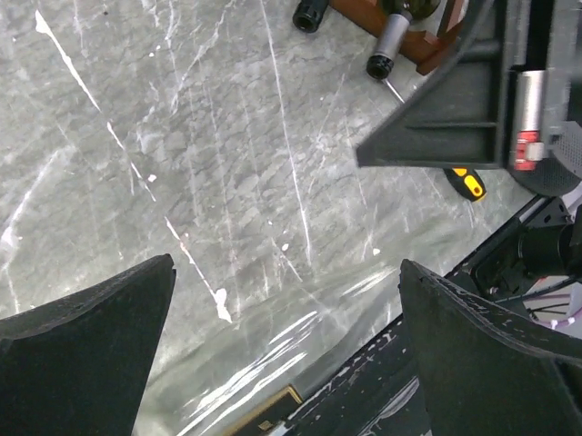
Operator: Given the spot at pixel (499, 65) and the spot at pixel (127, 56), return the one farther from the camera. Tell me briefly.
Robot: Looks like the spot at pixel (127, 56).
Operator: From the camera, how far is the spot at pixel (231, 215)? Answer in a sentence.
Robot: The spot at pixel (231, 215) sits about 15.1 inches away.
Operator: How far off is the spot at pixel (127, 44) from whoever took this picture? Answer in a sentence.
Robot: I'd say 14.8 inches.
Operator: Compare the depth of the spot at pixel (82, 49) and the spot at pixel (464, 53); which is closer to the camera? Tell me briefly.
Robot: The spot at pixel (464, 53), I think.
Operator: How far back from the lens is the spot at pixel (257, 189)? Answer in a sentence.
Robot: It's about 15.7 inches away.
